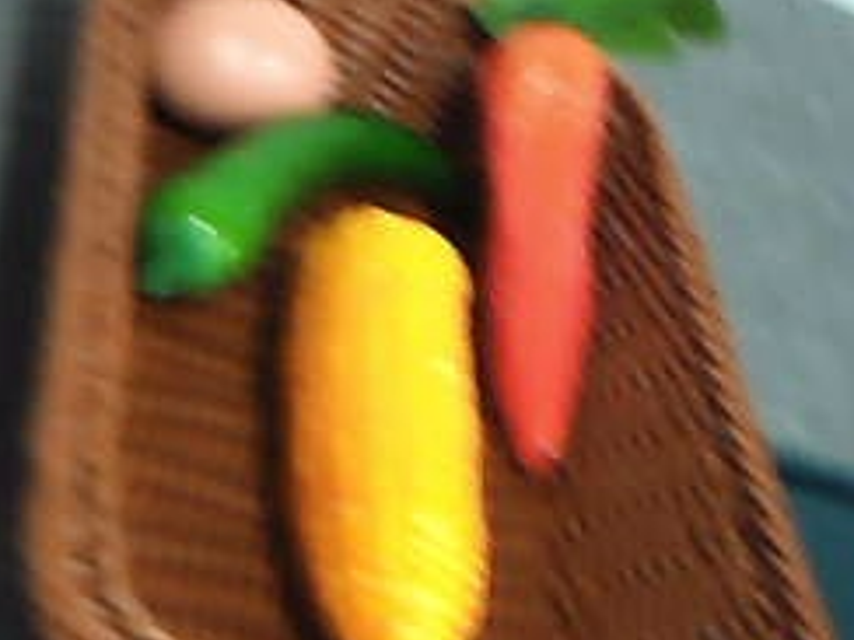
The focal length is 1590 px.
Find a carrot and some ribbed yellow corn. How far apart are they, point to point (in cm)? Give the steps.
Carrot: at (544, 229), depth ≈ 46.0 cm
Ribbed yellow corn: at (379, 445), depth ≈ 35.5 cm
Difference in the image plane ≈ 7.8 cm
Depth difference = 46.0 - 35.5 = 10.5 cm
Straight-line distance = √(difference in the image plane² + depth difference²) = √(7.8² + 10.5²) = 13.1 cm
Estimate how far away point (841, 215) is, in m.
0.705
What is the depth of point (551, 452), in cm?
43.8
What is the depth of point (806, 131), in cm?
75.1
